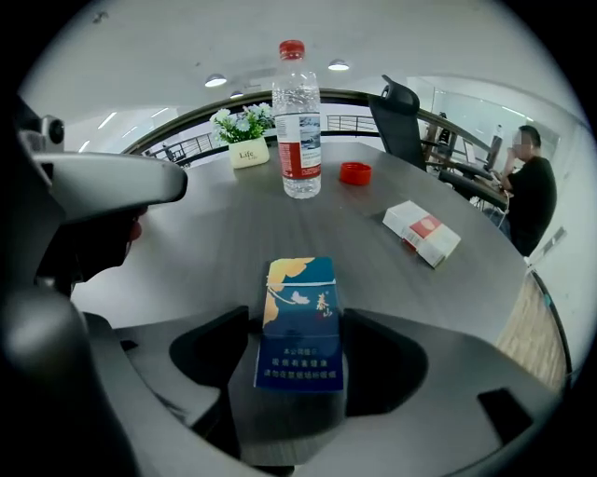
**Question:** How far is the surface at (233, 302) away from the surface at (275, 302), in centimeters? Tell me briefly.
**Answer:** The segment joining the surface at (233, 302) and the surface at (275, 302) has a length of 4.3cm.

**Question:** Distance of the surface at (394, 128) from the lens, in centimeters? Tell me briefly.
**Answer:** Relative to the camera, the surface at (394, 128) sits at a depth of 48.1cm.

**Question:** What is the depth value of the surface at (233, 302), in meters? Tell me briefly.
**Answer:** The surface at (233, 302) lies at roughly 0.112m from the camera.

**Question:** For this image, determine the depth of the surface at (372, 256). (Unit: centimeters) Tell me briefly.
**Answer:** The surface at (372, 256) appears at a camera distance of 13.5cm.

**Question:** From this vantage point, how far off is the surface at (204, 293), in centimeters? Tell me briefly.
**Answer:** The distance from the camera to the surface at (204, 293) is 11.8cm.

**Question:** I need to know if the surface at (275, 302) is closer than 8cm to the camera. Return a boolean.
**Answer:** false

